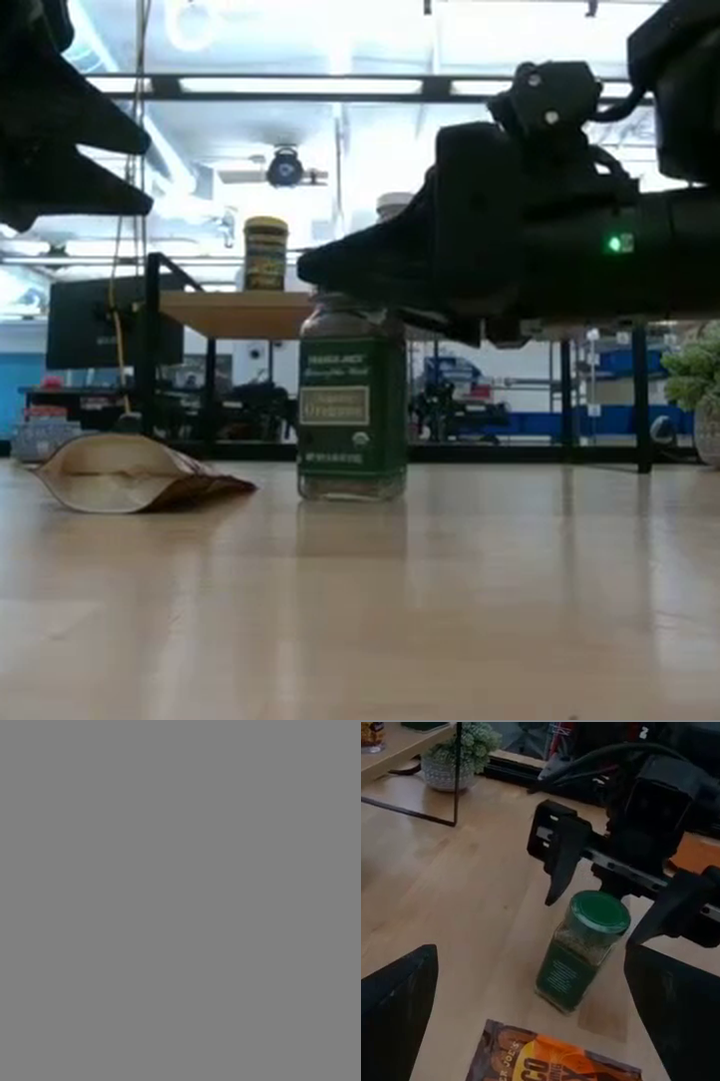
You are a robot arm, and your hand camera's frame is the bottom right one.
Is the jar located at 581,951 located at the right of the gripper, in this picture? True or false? True
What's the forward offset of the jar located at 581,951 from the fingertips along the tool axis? It's 4.5 in.
